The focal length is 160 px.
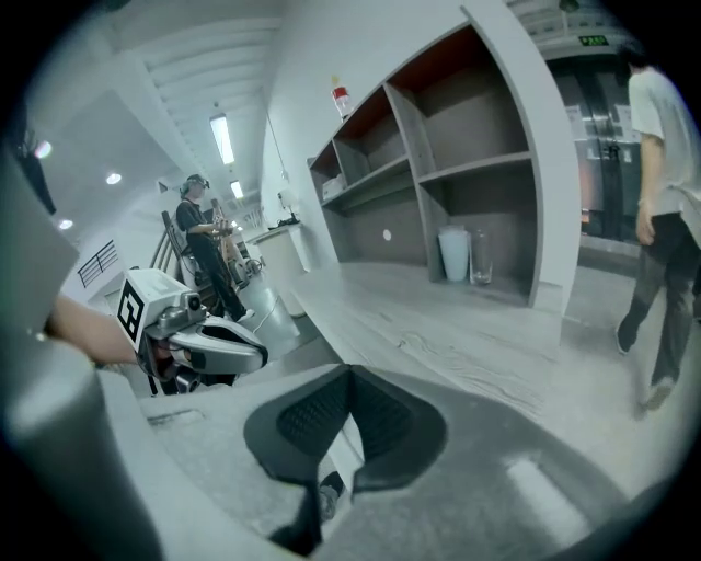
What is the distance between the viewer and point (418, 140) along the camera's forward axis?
0.332 meters

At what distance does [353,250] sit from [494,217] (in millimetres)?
747

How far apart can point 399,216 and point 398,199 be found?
0.064 meters

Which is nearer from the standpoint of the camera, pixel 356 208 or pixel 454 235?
pixel 454 235

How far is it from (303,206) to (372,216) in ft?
3.305

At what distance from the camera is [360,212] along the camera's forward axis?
2.626ft

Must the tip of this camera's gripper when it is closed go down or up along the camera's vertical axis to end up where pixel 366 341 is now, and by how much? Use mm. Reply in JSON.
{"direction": "down", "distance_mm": 66}

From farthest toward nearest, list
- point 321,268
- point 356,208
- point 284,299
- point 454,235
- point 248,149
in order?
1. point 248,149
2. point 284,299
3. point 321,268
4. point 356,208
5. point 454,235

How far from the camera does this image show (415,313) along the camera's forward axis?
1.154ft

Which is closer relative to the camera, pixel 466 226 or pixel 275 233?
pixel 466 226

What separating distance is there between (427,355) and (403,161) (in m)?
0.447

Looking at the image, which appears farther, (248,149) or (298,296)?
(248,149)

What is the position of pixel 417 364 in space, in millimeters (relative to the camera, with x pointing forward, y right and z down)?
(235, 103, 130)

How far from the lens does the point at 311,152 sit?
94.6cm

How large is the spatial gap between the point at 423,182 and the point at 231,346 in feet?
1.559

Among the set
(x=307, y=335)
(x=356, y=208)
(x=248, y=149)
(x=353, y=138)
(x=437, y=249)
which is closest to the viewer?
(x=437, y=249)

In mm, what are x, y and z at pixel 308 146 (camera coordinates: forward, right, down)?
(944, -307, -945)

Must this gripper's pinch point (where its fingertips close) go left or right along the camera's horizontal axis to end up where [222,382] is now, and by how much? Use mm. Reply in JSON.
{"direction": "left", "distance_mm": 160}

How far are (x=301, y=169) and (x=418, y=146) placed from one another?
3.913ft

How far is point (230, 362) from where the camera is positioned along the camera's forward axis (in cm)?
13.5

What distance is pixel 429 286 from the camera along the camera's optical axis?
0.439 m

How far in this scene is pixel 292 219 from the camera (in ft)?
4.640

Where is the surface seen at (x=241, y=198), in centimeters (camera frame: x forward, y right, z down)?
(327.4, -264.5, -198.2)

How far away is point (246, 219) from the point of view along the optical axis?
3491 millimetres

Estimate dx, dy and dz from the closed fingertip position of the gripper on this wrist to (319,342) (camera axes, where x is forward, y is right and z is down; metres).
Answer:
(0.992, -0.223, 0.367)

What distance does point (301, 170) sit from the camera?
1187 millimetres

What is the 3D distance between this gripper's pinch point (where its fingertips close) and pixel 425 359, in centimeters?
19.3
